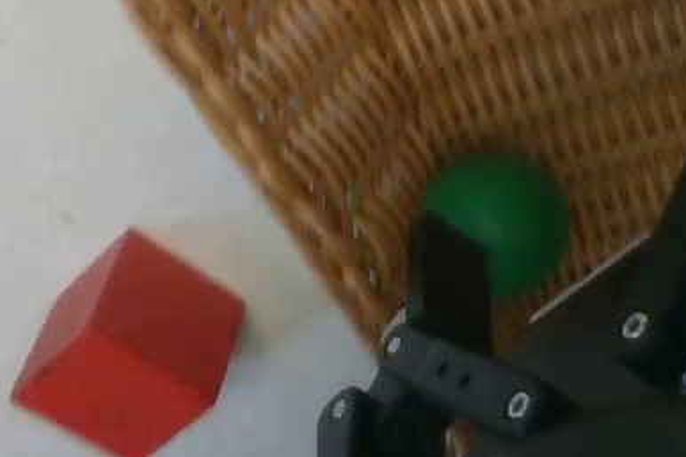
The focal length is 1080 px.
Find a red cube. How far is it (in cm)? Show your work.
Location: (127, 345)
Edges: (88, 442), (182, 261)
Apparent size = √((182 − 88)² + (442 − 261)²) = 204 px
Real size ≈ 6.8 cm
Depth = focal length × real size / apparent size = 1080 × 6.8 / 204 = 36.0 cm
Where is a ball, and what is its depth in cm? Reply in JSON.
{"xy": [502, 217], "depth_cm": 28.9}
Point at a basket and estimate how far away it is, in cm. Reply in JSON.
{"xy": [331, 45], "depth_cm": 28.8}
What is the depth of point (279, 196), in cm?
27.8
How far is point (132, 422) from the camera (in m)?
0.357
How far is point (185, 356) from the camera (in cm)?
35.4
